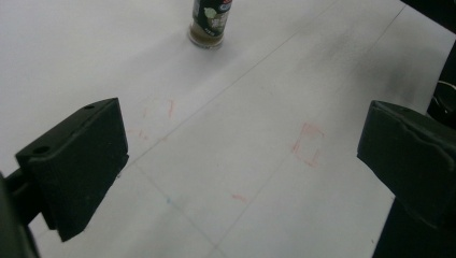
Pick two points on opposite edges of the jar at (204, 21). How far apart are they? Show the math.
Physical size: about 3.4 cm
Opposite edges: (192, 20), (224, 25)
Size in pixels = sqrt((224 - 192)^2 + (25 - 20)^2) = 32 px
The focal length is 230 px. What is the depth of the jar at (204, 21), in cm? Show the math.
Distance = focal length * physical size / size in pixels = 230 * 3.4 / 32 = 24.4 cm
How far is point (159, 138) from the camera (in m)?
0.203
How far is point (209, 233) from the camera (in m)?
0.176
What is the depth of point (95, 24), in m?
0.246
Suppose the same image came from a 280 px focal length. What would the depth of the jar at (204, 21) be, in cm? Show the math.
Distance = focal length * physical size / size in pixels = 280 * 3.4 / 32 = 29.8 cm
